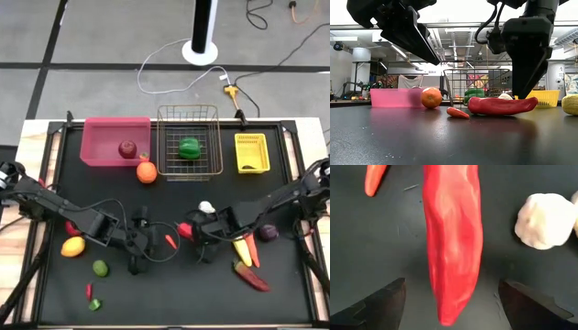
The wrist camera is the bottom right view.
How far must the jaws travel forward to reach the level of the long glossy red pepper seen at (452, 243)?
That'd be 0.010 m.
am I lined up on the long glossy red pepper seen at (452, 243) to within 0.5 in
nope
